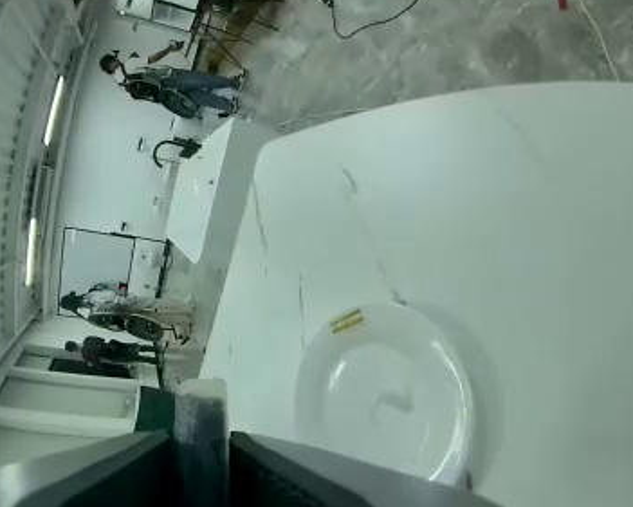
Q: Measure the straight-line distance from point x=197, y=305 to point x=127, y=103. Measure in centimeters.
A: Around 419.5 centimeters.
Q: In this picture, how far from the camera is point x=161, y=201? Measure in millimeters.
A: Around 4876 millimeters.
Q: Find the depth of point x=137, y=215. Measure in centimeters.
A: Around 462.6 centimeters.
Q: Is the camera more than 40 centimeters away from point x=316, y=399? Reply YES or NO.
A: NO.
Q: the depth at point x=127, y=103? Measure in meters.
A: Around 4.099 meters.
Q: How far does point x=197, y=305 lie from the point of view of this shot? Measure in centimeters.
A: Around 315.5 centimeters.
